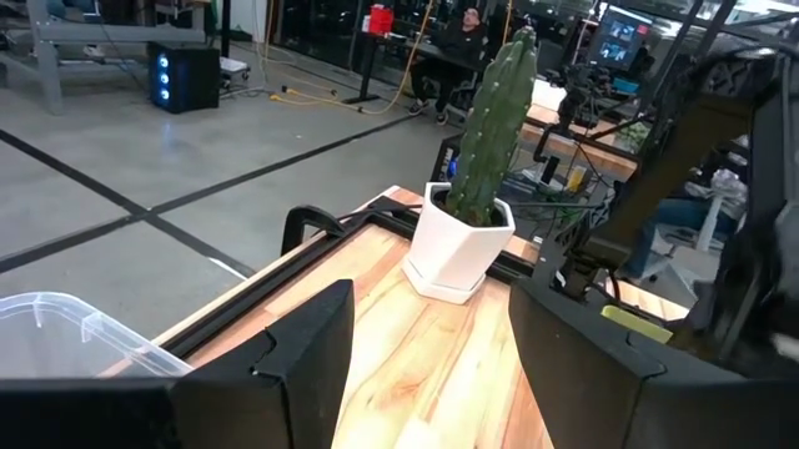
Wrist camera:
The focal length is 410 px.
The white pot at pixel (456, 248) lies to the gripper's right.
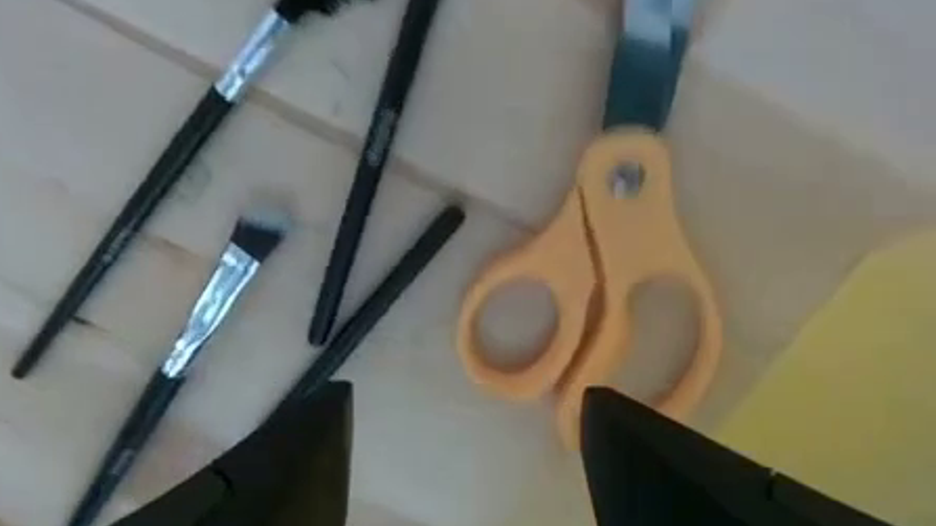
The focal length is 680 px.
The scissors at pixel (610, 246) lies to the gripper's right.
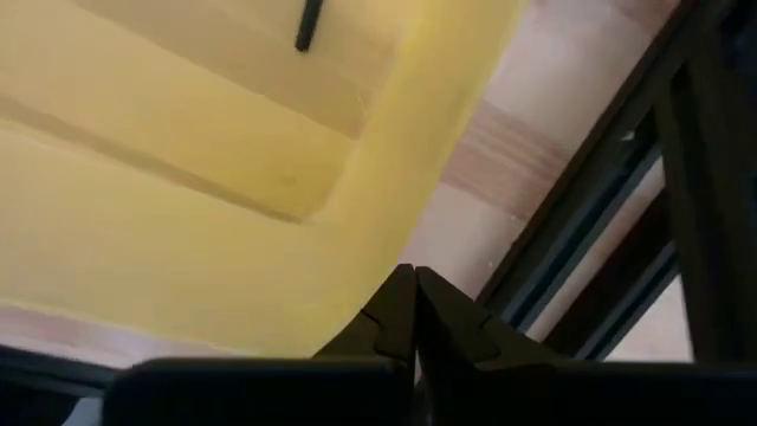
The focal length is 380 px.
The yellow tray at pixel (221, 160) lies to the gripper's left.
